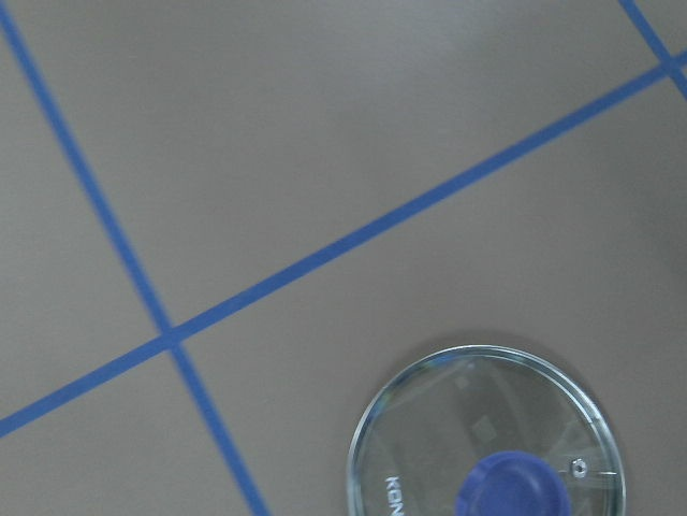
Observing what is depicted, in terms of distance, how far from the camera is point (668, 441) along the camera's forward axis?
1.141 feet

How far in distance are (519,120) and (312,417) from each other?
26.5 cm

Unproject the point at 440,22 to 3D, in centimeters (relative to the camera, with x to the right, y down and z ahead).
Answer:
(7.5, -18.3, 38.3)

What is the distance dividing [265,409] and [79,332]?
0.464ft

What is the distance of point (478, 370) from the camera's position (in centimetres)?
35.1

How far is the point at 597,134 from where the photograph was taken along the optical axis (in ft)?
1.228

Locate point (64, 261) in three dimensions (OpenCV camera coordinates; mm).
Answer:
(-199, 1, 356)

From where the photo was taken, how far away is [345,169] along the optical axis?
14.47 inches

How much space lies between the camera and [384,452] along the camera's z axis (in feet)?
1.128

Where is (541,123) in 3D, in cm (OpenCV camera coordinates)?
(14.9, -10.3, 37.5)

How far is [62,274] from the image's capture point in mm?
354

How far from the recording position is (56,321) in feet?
1.150

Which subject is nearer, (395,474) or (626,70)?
(395,474)

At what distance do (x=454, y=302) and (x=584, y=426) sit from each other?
4.86 inches

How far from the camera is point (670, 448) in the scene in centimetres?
34.7

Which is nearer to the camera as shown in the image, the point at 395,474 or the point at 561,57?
the point at 395,474

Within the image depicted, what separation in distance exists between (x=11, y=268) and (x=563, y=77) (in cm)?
43.0

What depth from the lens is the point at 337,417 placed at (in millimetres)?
346

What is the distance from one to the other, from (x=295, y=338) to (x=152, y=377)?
0.103 m

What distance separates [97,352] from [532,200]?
1.086 ft

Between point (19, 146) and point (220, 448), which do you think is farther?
point (19, 146)
